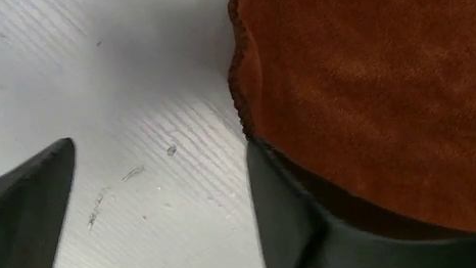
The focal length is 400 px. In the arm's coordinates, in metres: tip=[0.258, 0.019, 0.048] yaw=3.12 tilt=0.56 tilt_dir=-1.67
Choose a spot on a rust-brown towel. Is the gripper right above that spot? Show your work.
Rust-brown towel: pixel (366, 6)
Where the gripper would land: (160, 107)
Offset right in the image ≈ 0.093 m
Offset up in the image ≈ 0.048 m
Image right, in the arm's axes = (cos(yaw), sin(yaw)) = (cos(3.12), sin(3.12)) = (-1.000, 0.022)
Image up, in the arm's axes = (-sin(yaw), cos(yaw)) = (-0.022, -1.000)
Move = offset right × image right + offset up × image up = 0.093 × (-1.000, 0.022) + 0.048 × (-0.022, -1.000) = (-0.094, -0.046) m
New position = tip + move = (0.258, 0.019) + (-0.094, -0.046) = (0.164, -0.027) m
Distance to move = √((-0.094)² + (-0.046)²) = 0.105 m
Lined up (within 0.02 m)? 0.105 ≥ 0.02, so no
